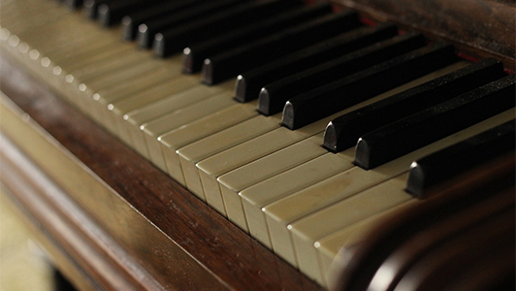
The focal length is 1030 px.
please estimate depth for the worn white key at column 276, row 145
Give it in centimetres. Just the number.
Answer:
47.9
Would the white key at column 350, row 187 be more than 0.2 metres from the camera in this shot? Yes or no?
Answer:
Yes.
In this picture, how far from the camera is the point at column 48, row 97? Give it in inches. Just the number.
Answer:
24.7
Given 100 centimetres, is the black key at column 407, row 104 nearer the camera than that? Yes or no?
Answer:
Yes.
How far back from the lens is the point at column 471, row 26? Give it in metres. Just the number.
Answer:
0.528
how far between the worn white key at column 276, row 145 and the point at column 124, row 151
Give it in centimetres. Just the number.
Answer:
10.3
